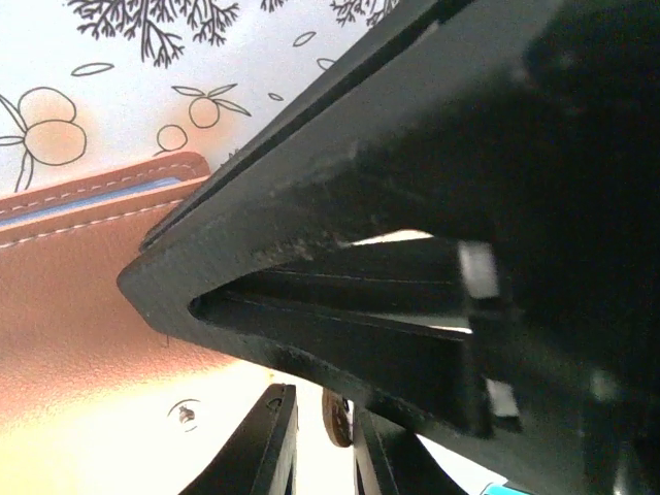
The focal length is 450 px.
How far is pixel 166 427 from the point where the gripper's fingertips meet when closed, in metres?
0.04

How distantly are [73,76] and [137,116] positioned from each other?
0.044ft

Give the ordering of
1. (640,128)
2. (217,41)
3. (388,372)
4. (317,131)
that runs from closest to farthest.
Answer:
(640,128) < (317,131) < (388,372) < (217,41)

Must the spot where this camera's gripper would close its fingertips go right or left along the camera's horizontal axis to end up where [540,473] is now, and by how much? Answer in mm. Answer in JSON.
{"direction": "right", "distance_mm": 29}

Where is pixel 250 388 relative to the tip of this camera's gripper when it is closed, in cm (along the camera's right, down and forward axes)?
(-1.9, 0.1, 1.4)

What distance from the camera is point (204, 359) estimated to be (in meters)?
0.10

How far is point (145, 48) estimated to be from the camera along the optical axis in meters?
0.09

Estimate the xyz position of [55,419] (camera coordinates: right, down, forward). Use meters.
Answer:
(-0.056, 0.035, 0.089)

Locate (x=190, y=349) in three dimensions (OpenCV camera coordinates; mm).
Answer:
(-31, 23, 99)

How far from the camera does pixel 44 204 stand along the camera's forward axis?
0.09 m

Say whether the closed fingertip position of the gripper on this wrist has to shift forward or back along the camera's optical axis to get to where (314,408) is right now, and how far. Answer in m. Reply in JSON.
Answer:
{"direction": "forward", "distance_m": 0.043}

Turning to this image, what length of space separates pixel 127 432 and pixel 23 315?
3.5 centimetres

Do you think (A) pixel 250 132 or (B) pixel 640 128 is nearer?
(B) pixel 640 128

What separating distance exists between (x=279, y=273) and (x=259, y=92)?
0.145ft

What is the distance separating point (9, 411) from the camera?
85 millimetres

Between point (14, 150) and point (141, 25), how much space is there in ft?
0.11

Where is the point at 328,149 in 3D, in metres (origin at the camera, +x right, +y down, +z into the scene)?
(0.000, -0.009, 0.042)

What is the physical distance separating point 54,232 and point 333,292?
0.170 feet

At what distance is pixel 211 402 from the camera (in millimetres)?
105

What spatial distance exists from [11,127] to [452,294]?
3.51 inches

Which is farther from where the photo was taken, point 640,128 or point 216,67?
point 216,67

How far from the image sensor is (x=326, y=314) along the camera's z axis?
7.8 centimetres

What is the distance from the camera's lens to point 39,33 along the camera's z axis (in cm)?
8.0

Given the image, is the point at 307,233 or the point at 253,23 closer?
the point at 307,233

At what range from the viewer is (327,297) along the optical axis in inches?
3.25

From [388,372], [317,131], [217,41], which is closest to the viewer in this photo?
[317,131]

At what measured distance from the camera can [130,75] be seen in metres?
0.09
